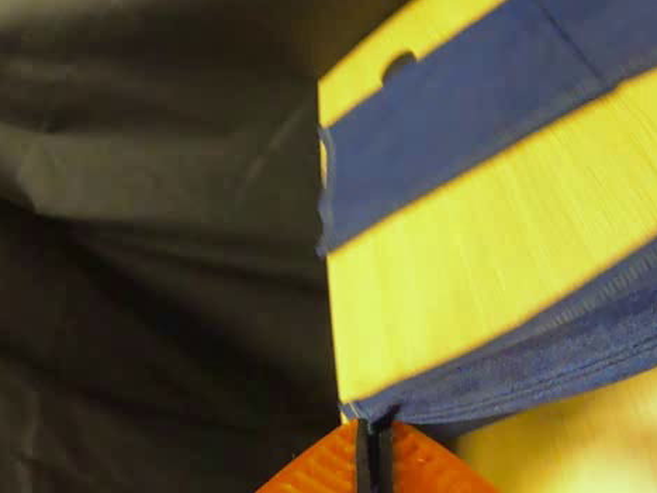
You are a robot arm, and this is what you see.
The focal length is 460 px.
The depth at the spot at pixel 311,293 is 841 millimetres.
In camera coordinates, the spot at pixel 638,93 has a depth of 237 millimetres.
In this photo, of the spot at pixel 394,17 and the spot at pixel 488,17, the more distant one is the spot at pixel 394,17.
The real-world distance between the spot at pixel 301,435 and the spot at pixel 194,261 is approximately 376 millimetres.
